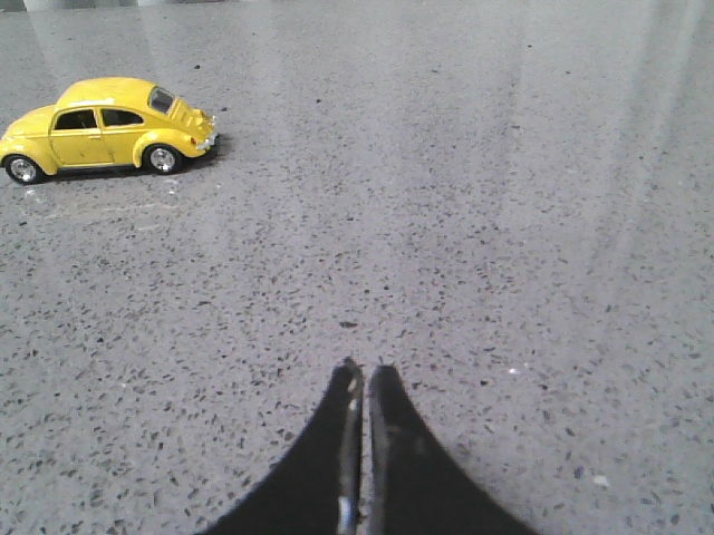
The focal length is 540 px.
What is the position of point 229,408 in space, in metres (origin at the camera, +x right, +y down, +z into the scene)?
(-0.039, 0.046, 0.164)

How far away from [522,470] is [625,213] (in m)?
0.139

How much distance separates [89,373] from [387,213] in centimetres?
13.4

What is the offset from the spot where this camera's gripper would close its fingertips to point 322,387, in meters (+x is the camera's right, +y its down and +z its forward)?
(-0.012, 0.009, 0.051)

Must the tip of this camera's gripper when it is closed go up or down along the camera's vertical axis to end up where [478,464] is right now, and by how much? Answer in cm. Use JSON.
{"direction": "down", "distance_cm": 2.4}

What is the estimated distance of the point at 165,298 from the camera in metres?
0.206

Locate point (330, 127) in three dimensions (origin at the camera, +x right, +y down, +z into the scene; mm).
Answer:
(-18, -76, 323)

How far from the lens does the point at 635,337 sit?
18.0 centimetres

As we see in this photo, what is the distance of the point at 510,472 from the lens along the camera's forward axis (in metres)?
0.144

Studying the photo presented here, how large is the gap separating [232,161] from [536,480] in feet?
0.717

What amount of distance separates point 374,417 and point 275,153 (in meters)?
0.229

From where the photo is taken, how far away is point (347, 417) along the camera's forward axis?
9.0 centimetres

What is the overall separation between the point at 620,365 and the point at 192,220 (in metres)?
0.182

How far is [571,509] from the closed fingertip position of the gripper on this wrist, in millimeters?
63

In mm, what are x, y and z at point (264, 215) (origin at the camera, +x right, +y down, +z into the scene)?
(-44, -18, 249)

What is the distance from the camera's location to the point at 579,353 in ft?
0.576

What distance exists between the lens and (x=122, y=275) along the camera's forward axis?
0.716 ft

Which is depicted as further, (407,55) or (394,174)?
(407,55)

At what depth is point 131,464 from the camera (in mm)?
151

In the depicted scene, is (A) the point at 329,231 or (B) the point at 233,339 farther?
(A) the point at 329,231

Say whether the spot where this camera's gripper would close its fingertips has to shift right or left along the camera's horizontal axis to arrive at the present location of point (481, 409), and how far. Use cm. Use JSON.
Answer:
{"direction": "right", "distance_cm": 3.4}

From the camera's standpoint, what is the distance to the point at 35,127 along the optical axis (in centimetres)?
27.5

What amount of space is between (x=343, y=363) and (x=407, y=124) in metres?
0.186

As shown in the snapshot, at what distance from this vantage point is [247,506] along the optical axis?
0.068m

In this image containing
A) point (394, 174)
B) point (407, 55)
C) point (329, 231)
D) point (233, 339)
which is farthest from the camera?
point (407, 55)

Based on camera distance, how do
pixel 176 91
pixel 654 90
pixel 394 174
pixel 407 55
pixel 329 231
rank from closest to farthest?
pixel 329 231 < pixel 394 174 < pixel 654 90 < pixel 176 91 < pixel 407 55

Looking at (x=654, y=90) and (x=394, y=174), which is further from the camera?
(x=654, y=90)
